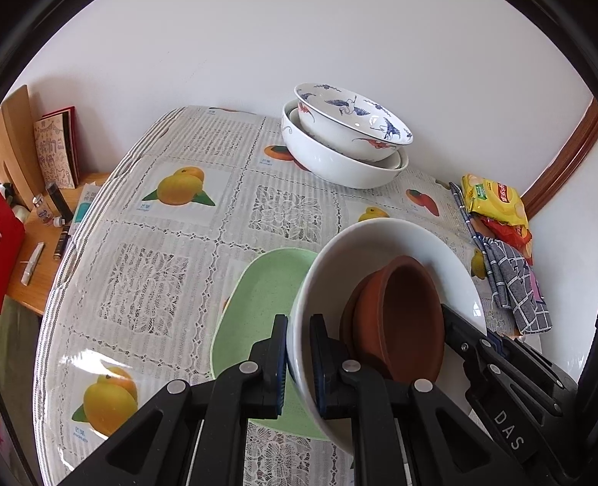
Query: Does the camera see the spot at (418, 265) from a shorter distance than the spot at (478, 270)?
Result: yes
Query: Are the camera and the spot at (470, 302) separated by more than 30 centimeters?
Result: no
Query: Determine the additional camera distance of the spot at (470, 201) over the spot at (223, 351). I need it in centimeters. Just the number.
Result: 25.8
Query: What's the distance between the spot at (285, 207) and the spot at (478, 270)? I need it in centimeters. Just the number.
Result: 35.9
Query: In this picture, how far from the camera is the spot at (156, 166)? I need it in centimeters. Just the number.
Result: 25.4
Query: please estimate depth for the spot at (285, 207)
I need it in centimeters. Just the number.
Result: 27.2
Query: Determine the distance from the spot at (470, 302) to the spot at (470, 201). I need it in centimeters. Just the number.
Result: 40.5
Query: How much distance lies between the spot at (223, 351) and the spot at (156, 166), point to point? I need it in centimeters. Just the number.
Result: 24.7
